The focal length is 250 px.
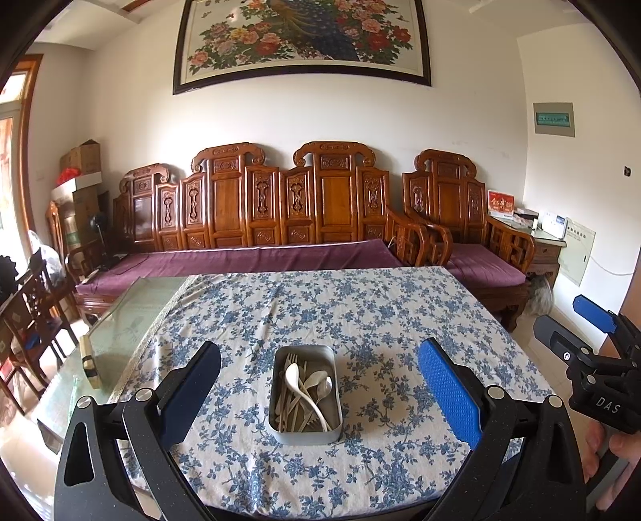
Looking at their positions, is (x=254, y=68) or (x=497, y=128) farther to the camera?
(x=497, y=128)

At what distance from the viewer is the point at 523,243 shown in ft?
3.833

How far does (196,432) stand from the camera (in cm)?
34.8

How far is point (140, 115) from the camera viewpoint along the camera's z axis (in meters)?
1.199

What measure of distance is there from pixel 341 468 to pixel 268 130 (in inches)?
66.21

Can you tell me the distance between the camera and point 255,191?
4.833 ft

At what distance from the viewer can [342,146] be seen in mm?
1409

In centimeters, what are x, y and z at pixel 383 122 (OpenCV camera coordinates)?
(41.7, -99.2, 137.7)

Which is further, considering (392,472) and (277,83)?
(277,83)

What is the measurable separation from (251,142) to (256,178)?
0.851 ft

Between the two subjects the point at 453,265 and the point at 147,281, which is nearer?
the point at 147,281

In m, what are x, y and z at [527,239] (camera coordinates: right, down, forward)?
(1.258, -0.205, 1.089)

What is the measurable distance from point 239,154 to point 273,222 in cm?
50.5

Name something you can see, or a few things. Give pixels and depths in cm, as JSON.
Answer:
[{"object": "flowered tablecloth", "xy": [360, 312], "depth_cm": 70.7}]

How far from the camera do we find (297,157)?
56.16 inches

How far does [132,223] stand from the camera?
4.809 ft

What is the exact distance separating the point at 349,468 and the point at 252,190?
1.515 m

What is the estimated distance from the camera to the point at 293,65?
1171 mm
